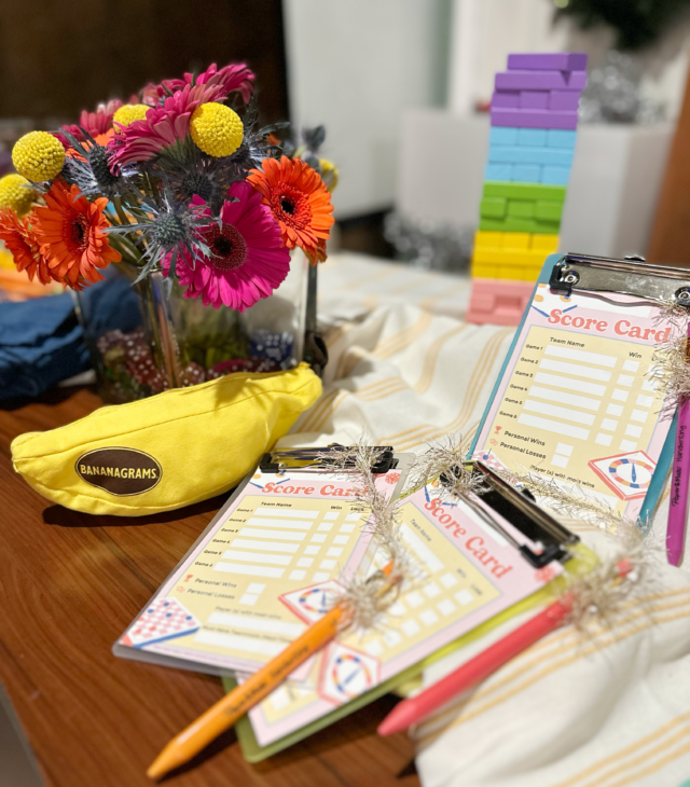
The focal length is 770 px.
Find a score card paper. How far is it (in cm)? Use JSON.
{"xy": [583, 398], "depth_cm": 47.5}
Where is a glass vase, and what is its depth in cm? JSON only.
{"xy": [191, 332], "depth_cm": 53.5}
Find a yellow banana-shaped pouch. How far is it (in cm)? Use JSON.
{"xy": [165, 443], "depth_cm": 47.2}
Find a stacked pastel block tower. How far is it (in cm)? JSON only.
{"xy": [525, 180], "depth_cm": 61.7}
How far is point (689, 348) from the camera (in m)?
0.457
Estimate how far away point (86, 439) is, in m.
0.463
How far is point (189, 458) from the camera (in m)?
0.477
